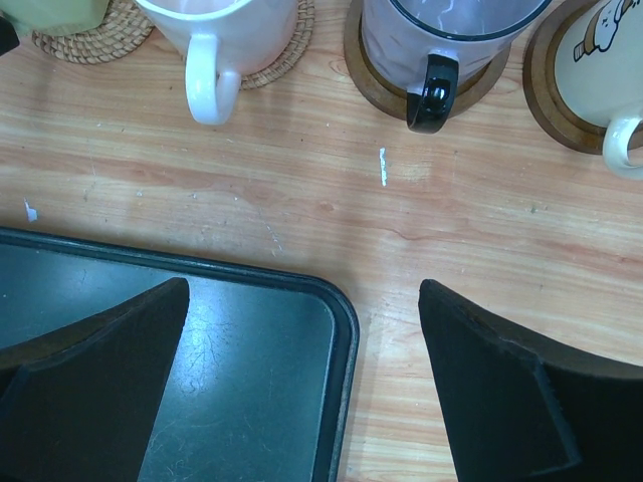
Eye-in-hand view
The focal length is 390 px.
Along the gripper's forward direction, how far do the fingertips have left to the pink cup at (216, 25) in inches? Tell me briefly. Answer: The pink cup at (216, 25): 4.4 inches.
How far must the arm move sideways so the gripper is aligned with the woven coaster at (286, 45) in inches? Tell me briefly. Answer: For the woven coaster at (286, 45): 0.6 inches to the left.
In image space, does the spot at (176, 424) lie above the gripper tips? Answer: No.
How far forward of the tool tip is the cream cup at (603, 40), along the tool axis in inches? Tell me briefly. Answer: Approx. 5.3 inches.
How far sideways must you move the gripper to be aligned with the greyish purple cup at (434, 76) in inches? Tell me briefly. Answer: 2.4 inches to the right, more or less.
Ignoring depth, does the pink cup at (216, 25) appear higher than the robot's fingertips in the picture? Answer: Yes.
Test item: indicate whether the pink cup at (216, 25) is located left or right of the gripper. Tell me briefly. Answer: Left, that's it.
